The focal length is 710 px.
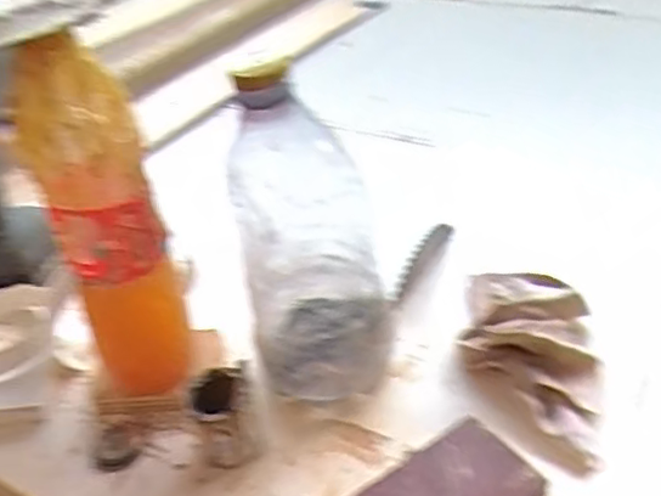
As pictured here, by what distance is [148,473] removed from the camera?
567 millimetres

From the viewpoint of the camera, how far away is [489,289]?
2.215ft

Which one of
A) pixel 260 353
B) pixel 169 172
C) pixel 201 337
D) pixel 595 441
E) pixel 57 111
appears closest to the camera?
pixel 57 111

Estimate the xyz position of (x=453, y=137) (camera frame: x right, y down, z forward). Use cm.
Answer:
(25.4, -22.6, 145.5)

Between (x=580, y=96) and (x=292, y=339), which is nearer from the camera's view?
(x=292, y=339)

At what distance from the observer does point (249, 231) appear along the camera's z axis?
0.57 meters

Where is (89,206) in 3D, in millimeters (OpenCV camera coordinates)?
(-168, -29, 507)

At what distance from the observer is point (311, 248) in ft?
1.99

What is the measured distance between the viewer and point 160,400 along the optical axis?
1.970 ft

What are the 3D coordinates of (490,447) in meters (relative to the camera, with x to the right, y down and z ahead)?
(0.118, 0.148, 0.522)

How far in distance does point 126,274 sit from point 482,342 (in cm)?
29.3

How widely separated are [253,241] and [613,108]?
4.003ft

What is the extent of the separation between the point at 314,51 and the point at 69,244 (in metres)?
0.82

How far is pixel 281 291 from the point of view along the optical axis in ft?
2.03

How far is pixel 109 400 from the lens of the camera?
615 millimetres

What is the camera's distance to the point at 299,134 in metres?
0.49

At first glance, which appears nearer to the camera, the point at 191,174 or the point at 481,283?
the point at 481,283

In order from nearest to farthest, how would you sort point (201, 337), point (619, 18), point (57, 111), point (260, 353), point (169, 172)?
point (57, 111) < point (260, 353) < point (201, 337) < point (169, 172) < point (619, 18)

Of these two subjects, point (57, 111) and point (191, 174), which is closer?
point (57, 111)

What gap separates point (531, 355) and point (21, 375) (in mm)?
445

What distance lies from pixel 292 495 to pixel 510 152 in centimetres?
119.6

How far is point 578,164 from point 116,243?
1338 millimetres

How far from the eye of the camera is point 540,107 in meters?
1.53
